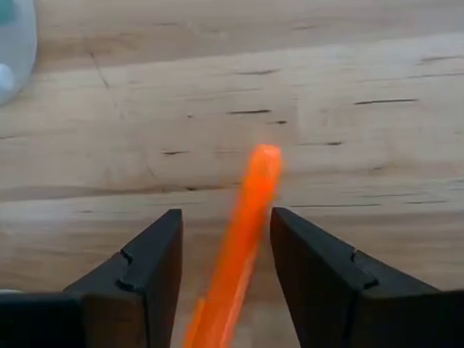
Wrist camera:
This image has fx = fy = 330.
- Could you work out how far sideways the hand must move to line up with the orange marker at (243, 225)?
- Right by 4 millimetres
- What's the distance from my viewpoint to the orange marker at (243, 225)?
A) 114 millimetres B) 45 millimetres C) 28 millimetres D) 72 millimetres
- A)
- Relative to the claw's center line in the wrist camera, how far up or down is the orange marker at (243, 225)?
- Down by 4 millimetres
